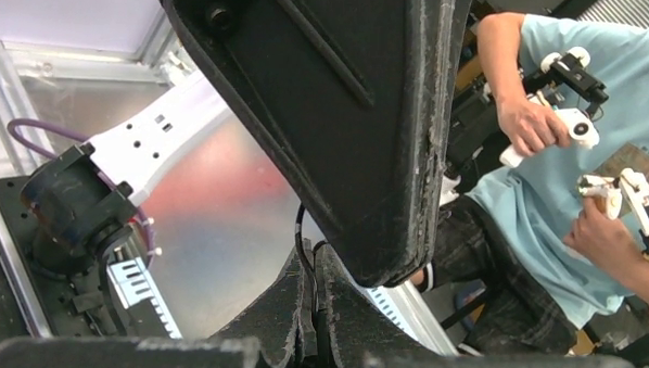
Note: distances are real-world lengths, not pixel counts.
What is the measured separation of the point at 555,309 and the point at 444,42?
0.98 meters

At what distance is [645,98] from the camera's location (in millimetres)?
923

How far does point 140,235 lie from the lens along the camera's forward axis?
0.56 metres

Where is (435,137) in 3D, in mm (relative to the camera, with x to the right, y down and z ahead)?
(22, -9, 95)

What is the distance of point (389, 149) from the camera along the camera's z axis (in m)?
0.09

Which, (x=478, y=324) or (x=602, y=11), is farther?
(x=602, y=11)

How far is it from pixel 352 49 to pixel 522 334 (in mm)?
944

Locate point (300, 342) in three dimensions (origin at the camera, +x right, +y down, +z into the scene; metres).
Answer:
(-0.004, 0.025, 0.072)

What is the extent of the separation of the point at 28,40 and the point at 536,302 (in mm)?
982

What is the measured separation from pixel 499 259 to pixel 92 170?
2.794 feet

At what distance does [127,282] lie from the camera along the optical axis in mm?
516

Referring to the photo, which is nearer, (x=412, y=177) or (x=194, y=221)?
(x=412, y=177)

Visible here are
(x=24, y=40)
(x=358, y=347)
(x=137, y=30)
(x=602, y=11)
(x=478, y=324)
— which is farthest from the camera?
(x=602, y=11)

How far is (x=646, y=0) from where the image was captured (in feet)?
9.35

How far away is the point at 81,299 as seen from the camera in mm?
461

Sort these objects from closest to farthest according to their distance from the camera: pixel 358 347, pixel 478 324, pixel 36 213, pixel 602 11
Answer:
pixel 358 347 → pixel 36 213 → pixel 478 324 → pixel 602 11

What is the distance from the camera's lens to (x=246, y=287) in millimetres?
619

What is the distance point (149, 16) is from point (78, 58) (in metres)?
0.12

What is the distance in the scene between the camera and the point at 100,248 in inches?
15.87

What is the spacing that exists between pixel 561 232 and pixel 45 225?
0.97 m

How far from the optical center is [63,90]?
619 mm

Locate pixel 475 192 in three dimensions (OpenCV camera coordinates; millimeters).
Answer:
(350, 21, 1090)

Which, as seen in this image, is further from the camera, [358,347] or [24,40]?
[24,40]
